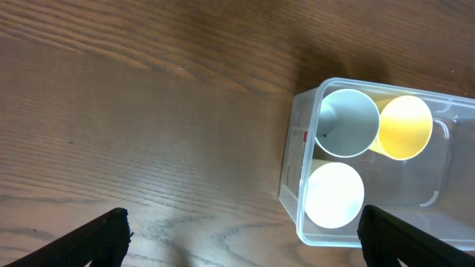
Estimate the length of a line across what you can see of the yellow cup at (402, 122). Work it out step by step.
Physical size ≈ 7.6 cm
Edge pixels: (398, 160), (406, 96)
Size in pixels = √((406 − 398)² + (160 − 96)²) = 64 px
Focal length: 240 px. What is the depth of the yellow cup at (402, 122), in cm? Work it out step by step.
Distance = focal length × physical size / size in pixels = 240 × 7.6 / 64 = 28.5 cm
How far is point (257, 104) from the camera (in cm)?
34.0
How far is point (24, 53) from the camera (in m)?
0.28
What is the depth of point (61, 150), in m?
0.30
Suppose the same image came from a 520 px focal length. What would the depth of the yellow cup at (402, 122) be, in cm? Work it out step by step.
Distance = focal length × physical size / size in pixels = 520 × 7.6 / 64 = 61.8 cm
